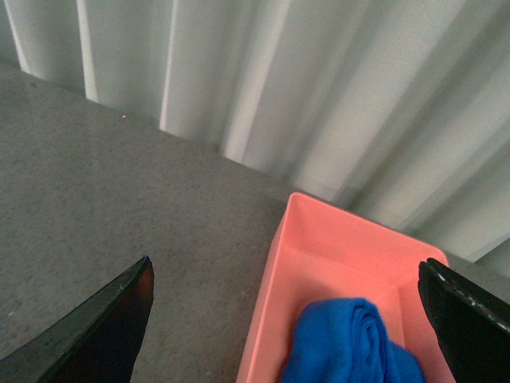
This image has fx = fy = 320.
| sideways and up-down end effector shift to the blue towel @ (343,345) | Right 83 millimetres, then down 228 millimetres |
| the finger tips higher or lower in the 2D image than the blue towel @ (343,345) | Higher |
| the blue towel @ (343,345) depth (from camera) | 327 millimetres |
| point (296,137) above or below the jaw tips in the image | Above |
